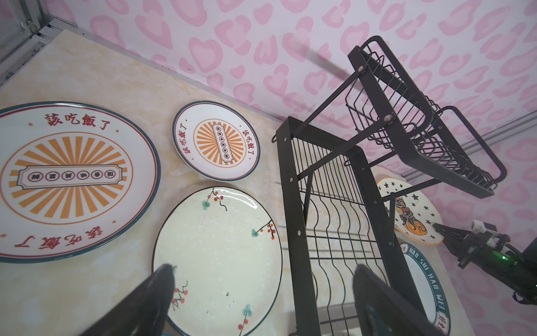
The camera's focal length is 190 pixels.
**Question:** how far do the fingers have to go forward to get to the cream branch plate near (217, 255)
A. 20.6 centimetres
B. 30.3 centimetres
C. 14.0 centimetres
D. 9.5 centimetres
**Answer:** C

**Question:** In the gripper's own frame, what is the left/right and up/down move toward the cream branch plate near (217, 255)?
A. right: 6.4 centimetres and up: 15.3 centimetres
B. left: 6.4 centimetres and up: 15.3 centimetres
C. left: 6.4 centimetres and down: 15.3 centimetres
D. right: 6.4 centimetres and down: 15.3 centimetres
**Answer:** C

